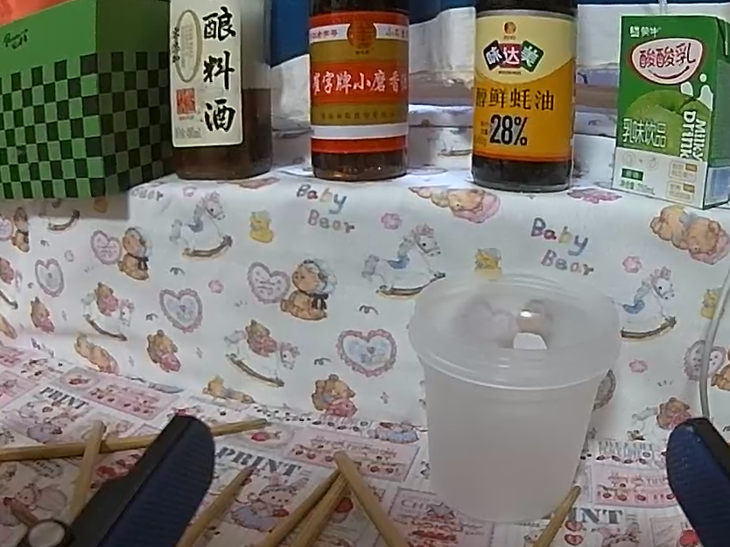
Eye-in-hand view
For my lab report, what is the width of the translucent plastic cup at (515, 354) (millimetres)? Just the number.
73

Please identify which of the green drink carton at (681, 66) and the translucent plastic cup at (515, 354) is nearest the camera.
translucent plastic cup

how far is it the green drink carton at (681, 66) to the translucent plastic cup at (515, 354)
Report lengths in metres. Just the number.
0.186

